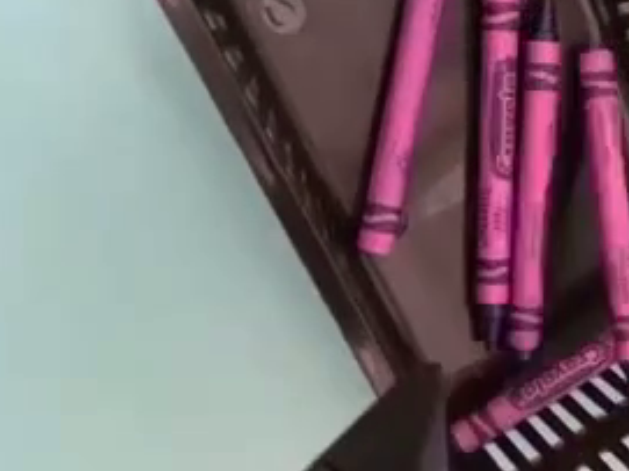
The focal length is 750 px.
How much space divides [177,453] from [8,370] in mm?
39

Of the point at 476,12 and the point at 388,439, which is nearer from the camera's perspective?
the point at 388,439

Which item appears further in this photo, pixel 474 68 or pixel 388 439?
pixel 474 68

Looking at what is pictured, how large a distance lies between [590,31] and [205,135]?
3.89 inches

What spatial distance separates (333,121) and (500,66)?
0.041m

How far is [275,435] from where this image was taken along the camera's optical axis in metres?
0.184

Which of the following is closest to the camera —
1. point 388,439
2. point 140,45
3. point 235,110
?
point 388,439

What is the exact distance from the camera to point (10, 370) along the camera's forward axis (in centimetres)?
17.1

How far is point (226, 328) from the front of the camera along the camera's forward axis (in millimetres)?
178

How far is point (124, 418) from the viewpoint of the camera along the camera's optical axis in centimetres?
17.7

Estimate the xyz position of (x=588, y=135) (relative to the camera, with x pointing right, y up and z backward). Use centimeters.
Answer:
(6.8, 2.5, -18.0)

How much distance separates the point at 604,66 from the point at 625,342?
6.9cm

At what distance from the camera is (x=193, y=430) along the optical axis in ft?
0.590

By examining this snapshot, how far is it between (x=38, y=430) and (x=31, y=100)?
69mm

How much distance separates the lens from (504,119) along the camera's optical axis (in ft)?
0.571

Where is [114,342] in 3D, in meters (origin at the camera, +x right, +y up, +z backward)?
(-0.041, -0.023, -0.174)

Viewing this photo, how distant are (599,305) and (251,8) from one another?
0.374 feet

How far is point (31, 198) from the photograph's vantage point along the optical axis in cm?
16.6

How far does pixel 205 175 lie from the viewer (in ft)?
0.564

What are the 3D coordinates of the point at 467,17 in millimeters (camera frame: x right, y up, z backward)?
(37, 53, -181)

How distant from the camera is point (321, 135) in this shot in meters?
0.173

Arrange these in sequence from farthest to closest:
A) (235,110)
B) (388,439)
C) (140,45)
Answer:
(140,45) > (235,110) > (388,439)

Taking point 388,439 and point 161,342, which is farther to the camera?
point 161,342
